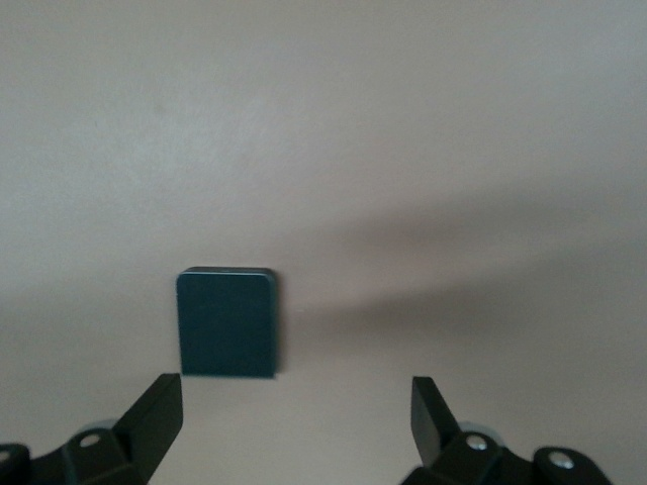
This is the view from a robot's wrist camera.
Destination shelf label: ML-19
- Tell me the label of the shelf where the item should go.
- The item should go to the shelf labelled ML-19.
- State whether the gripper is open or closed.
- It is open.
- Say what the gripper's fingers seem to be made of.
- They seem to be made of black metal or hard plastic, with metal screws or pins in them.
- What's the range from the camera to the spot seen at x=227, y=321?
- 27.9cm
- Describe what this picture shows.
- A dark teal, flat, squarish object with rounded corners lies on a plain pale surface, with the two black fingers of an open gripper at the bottom edge and soft shadows to the right.
